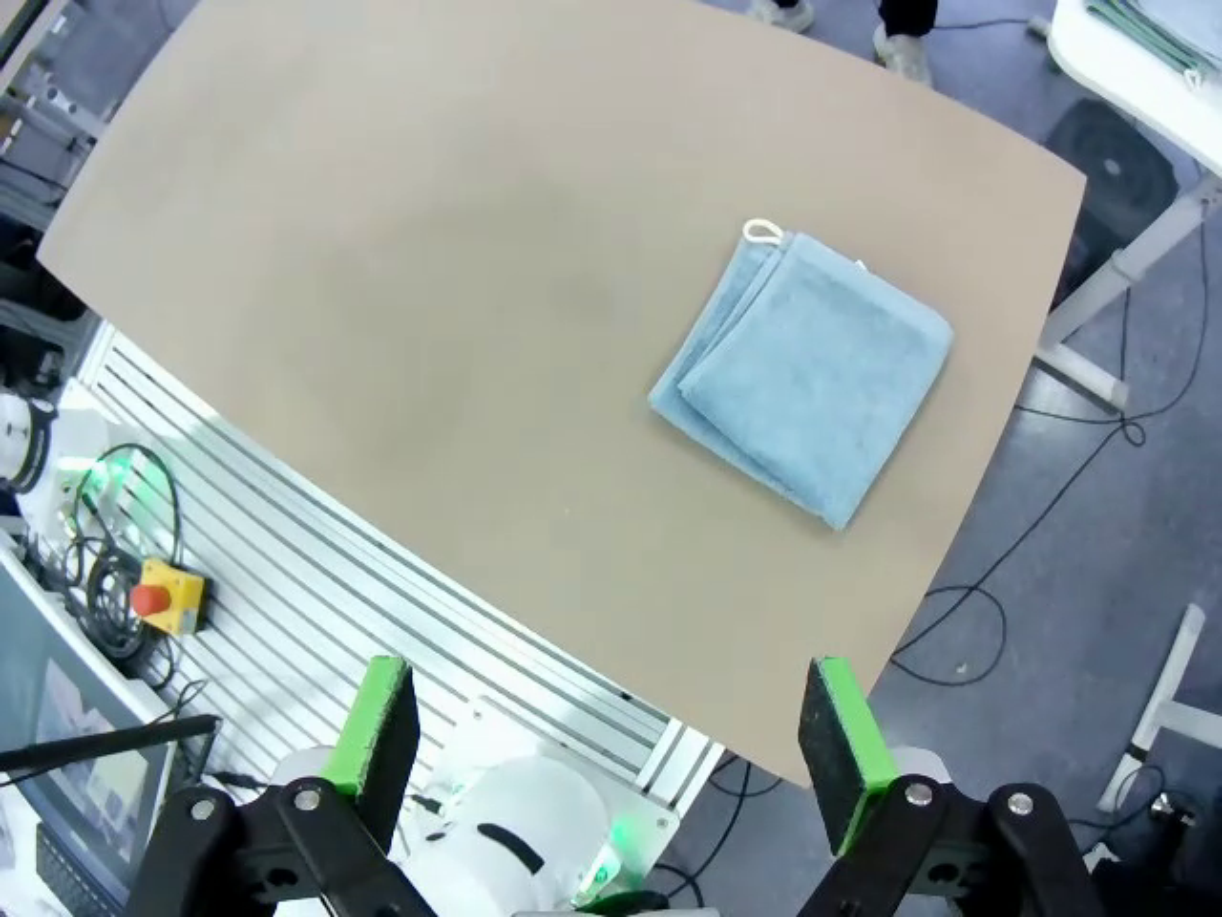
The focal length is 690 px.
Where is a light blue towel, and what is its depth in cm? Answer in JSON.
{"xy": [804, 371], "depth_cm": 50.3}
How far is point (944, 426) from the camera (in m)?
0.497
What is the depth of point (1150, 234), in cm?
75.5
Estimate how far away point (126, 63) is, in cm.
196.1
